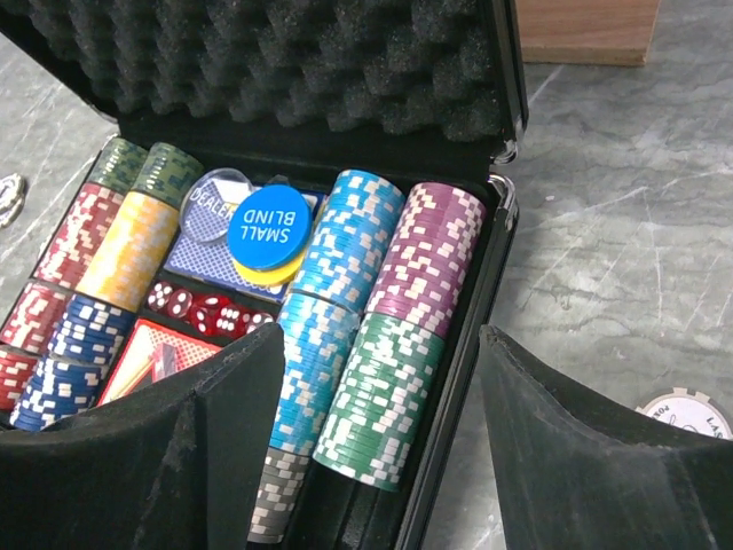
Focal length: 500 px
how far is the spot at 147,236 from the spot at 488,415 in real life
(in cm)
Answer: about 25.3 centimetres
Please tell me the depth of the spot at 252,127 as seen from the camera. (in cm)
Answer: about 30.3 centimetres
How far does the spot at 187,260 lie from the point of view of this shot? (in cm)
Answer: about 30.2 centimetres
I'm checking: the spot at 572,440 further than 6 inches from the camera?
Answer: no
